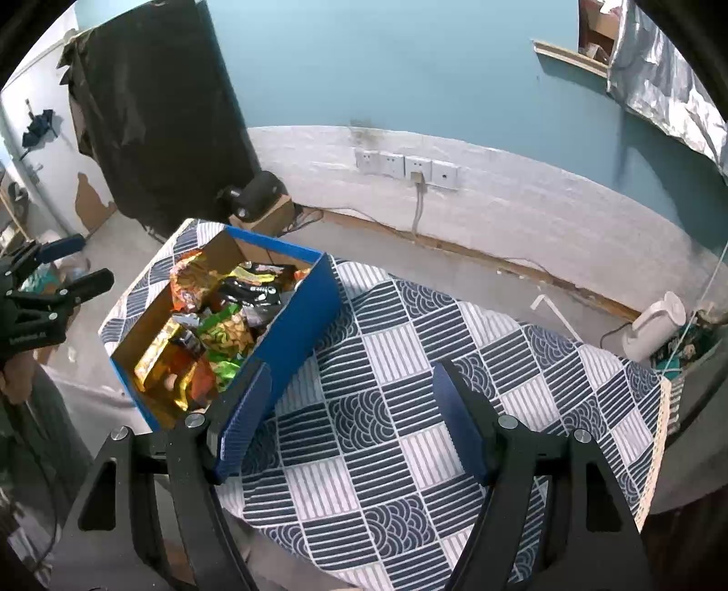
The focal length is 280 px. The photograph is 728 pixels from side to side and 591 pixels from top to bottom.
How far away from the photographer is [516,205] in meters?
0.682

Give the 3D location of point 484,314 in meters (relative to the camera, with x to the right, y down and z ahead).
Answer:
(0.189, 0.028, 0.370)

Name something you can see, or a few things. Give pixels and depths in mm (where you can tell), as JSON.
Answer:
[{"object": "white kettle", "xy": [655, 325]}, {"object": "black drape", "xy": [150, 114], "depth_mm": 595}, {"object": "checked tablecloth", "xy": [410, 409], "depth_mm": 332}]

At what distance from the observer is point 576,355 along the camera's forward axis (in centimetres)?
30.7

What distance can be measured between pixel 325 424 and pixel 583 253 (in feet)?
2.820

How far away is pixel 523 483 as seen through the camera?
49mm

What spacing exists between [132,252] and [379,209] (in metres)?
1.548

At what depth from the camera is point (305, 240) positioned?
43.79 inches

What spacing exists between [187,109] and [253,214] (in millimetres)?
509

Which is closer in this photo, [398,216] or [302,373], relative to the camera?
[302,373]

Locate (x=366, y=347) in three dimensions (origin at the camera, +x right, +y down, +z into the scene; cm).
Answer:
(2.0, 7.2, 37.7)

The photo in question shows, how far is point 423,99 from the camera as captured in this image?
58.8 cm

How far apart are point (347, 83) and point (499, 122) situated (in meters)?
0.432

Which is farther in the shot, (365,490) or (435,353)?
(435,353)

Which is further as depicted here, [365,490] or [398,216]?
[398,216]

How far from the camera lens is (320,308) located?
0.375 m

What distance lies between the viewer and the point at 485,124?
0.556 m

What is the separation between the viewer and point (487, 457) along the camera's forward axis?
6.3 cm
